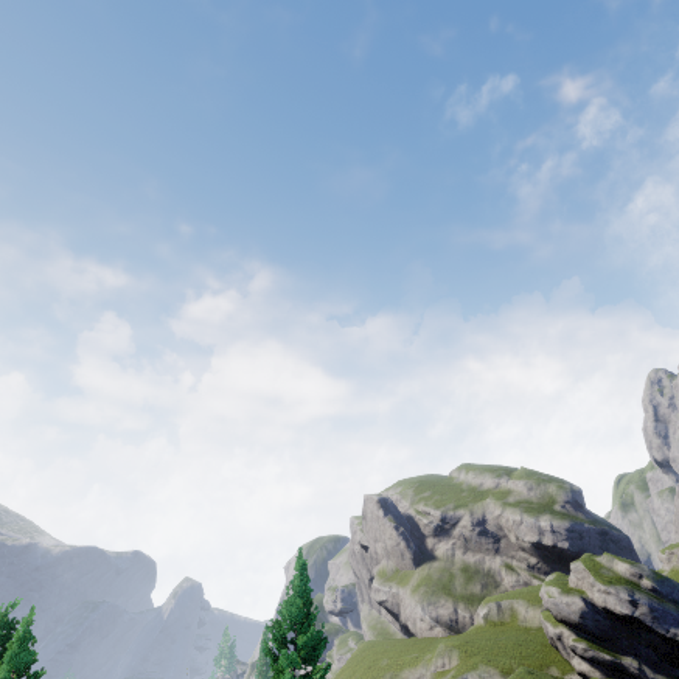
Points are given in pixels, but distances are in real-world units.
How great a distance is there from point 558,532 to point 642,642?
24071 mm

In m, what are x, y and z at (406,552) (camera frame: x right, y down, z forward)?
(11.06, 32.85, 78.23)

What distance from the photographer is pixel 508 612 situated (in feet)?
194

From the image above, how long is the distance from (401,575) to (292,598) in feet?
180

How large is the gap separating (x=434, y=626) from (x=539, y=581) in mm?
15697

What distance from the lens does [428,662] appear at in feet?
179

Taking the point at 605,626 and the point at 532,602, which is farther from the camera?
the point at 532,602

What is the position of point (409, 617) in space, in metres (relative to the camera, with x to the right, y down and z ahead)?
(10.34, 38.34, 70.40)

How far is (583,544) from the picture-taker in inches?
2606

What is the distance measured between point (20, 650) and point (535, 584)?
59.5 m

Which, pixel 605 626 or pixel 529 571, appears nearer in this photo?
pixel 605 626

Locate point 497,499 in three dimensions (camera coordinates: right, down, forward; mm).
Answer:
(25452, 25073, 77307)

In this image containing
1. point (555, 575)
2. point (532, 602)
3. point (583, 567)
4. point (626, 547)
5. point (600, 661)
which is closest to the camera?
point (600, 661)

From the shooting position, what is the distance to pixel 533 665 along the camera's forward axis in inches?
1913

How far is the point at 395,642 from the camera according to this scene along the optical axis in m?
65.3

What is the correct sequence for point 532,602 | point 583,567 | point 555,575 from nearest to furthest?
point 583,567, point 555,575, point 532,602

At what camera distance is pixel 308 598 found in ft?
98.5

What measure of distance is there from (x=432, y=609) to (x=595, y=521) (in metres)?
27.0

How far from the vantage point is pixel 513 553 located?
236ft

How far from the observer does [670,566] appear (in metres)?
55.6

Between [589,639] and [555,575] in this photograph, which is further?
[555,575]

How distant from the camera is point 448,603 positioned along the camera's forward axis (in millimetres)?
68723

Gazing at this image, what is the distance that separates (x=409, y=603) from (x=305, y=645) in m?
49.3
